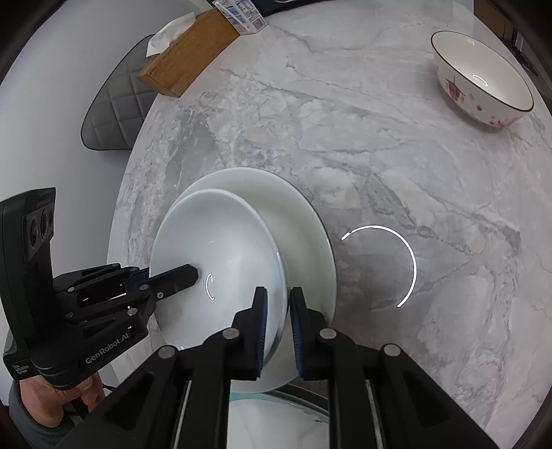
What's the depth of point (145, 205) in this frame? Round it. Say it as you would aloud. Twenty-nine centimetres.
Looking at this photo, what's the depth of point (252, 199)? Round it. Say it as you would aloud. Thirteen centimetres.
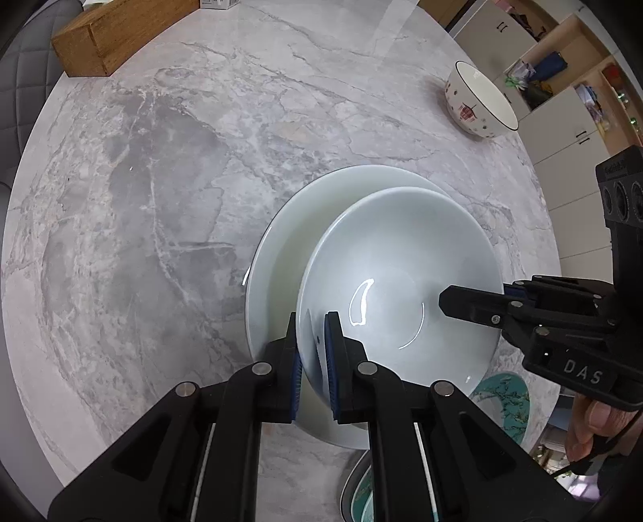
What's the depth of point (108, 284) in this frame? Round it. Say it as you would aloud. Fifteen centimetres.
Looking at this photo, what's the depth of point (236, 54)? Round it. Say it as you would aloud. Twenty-two centimetres.
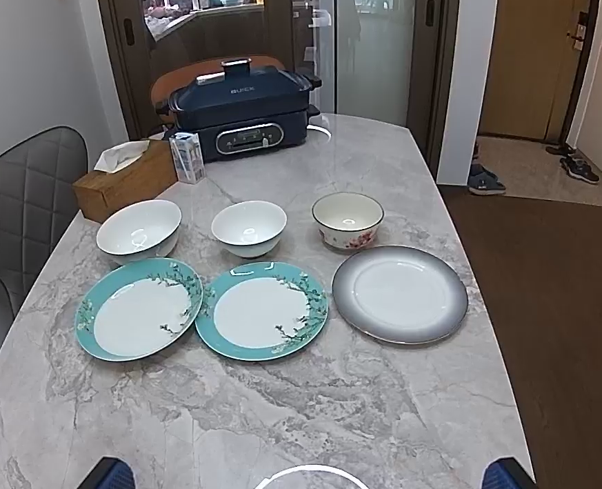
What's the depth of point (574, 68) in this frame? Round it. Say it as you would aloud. Two hundred ninety centimetres.
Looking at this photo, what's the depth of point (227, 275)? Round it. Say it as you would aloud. Sixty-six centimetres.
